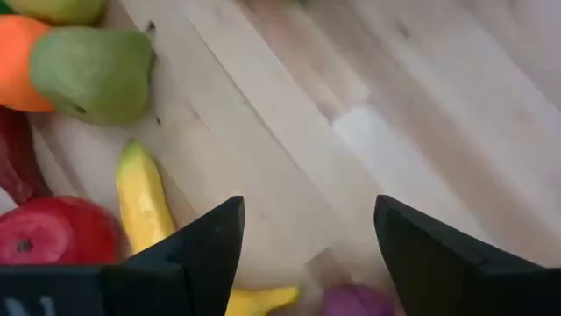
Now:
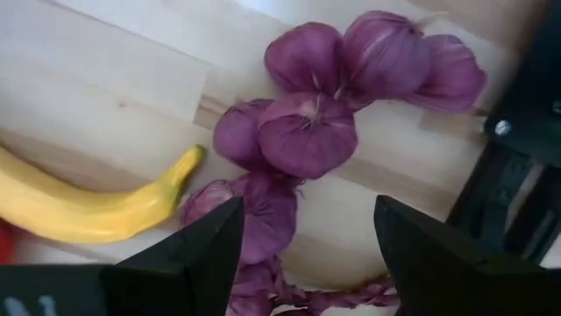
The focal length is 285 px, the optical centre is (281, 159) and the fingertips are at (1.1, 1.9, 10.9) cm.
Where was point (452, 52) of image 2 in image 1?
out of view
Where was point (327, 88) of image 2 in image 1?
out of view
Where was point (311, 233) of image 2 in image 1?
out of view
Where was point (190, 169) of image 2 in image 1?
[285, 304]
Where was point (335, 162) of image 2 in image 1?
out of view
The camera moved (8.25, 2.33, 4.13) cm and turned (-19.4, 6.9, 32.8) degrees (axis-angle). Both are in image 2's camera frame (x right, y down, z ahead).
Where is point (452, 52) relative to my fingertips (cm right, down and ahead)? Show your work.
Match in image 1: out of view, so can't triangulate
Estimated depth: about 15.0 cm
Right of the camera = (x - centre x) * depth / focal length = (452 - 281) * 15.0 / 285 = 9.0 cm
Down from the camera = (y - centre y) * depth / focal length = (52 - 159) * 15.0 / 285 = -5.6 cm
From the fingertips = (right, down, depth) - fingertips = (9.0, -5.6, 15.0) - (1.1, 1.9, 10.9) = (7.9, -7.5, 4.1) cm
Would the fingertips close on that exact spot? no
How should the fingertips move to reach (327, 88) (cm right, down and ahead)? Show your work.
Match in image 1: out of view, so can't triangulate
Estimated depth: about 15.9 cm
Right of the camera = (x - centre x) * depth / focal length = (327 - 281) * 15.9 / 285 = 2.6 cm
Down from the camera = (y - centre y) * depth / focal length = (88 - 159) * 15.9 / 285 = -4.0 cm
From the fingertips = (right, down, depth) - fingertips = (2.6, -4.0, 15.9) - (1.1, 1.9, 10.9) = (1.5, -5.9, 5.0) cm
Would the fingertips close on that exact spot? no
